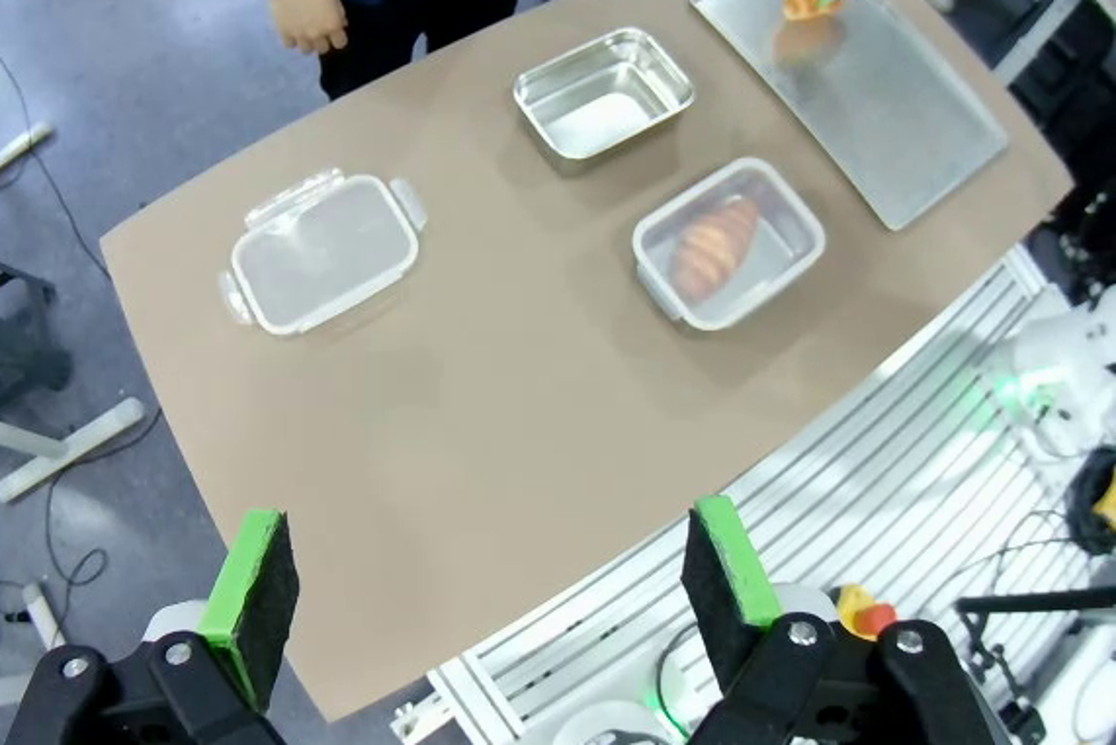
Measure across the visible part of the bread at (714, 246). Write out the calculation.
Actual span ≈ 6.5 cm
Edges: (692, 224), (736, 268)
Span in pixels = √((736 − 692)² + (268 − 224)²) = 62 px
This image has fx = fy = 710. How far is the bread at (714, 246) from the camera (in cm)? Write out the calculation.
Depth = focal length × actual span ÷ span in pixels = 710 × 6.5 ÷ 62 = 74.4 cm
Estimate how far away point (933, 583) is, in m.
0.750
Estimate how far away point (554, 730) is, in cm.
71.2
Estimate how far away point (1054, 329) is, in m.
0.755
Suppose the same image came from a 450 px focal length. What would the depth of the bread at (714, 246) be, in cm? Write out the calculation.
Depth = focal length × actual span ÷ span in pixels = 450 × 6.5 ÷ 62 = 47.2 cm
